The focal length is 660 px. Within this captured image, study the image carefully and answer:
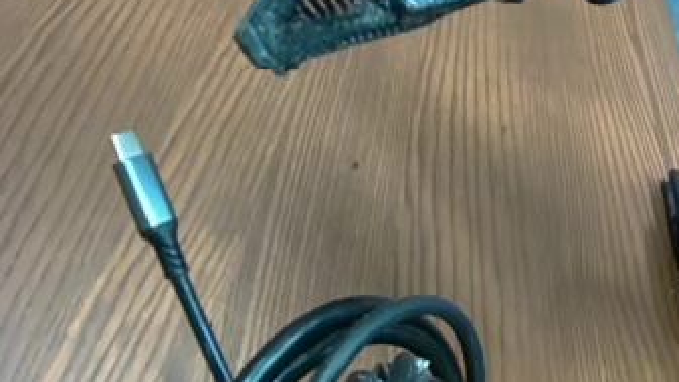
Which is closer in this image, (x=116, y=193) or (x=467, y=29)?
(x=116, y=193)

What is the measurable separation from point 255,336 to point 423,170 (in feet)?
0.57

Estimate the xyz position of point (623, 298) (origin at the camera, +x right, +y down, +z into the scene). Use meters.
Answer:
(0.189, 0.071, 0.421)

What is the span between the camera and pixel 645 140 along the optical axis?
1.738ft

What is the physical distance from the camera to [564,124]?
526mm

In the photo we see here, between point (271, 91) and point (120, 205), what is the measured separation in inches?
5.66

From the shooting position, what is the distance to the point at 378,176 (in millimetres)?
458

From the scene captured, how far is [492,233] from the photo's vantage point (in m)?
0.44

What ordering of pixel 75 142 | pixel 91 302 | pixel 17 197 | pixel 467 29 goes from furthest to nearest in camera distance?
pixel 467 29 → pixel 75 142 → pixel 17 197 → pixel 91 302

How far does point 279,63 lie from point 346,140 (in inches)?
10.00

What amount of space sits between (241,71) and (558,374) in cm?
31.0

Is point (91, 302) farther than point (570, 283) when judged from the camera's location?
No

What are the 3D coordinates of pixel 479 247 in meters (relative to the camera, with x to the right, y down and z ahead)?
(0.094, 0.037, 0.430)

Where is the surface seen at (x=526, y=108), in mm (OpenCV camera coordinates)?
(156, -69, 532)

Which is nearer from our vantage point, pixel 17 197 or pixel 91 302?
pixel 91 302

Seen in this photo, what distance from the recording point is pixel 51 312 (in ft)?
1.19

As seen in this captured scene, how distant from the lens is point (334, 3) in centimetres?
22.8

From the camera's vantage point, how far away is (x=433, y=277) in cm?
41.0

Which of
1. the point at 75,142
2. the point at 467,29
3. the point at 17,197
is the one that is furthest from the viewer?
the point at 467,29

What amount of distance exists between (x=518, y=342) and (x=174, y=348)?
0.20 m

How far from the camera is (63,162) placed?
42.6cm

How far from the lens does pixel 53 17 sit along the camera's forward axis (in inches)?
20.06

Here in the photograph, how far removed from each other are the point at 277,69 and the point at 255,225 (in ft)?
0.67
